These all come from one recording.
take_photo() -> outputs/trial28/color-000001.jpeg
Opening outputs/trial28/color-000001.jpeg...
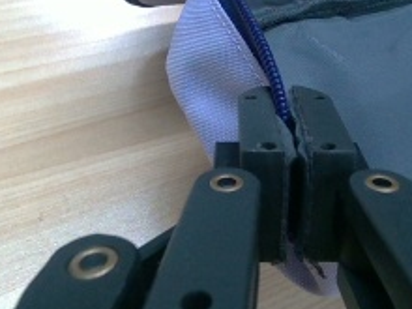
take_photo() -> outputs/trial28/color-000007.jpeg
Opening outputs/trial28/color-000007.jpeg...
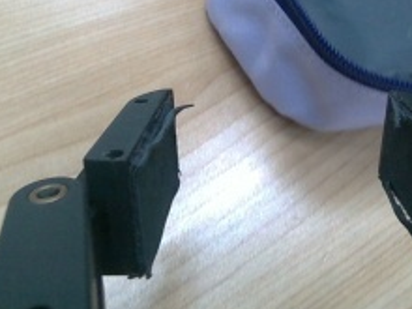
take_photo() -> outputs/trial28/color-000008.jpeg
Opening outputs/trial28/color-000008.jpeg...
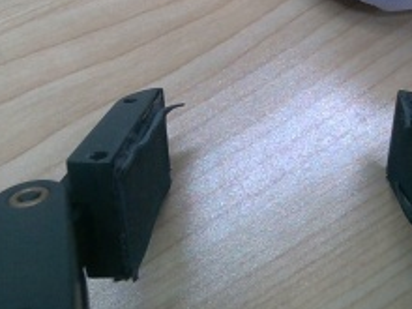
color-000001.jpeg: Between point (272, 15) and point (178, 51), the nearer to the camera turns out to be point (178, 51).
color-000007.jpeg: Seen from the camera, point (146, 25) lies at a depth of 189 mm.
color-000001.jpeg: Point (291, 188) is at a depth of 90 mm.
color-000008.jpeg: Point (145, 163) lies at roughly 81 mm from the camera.
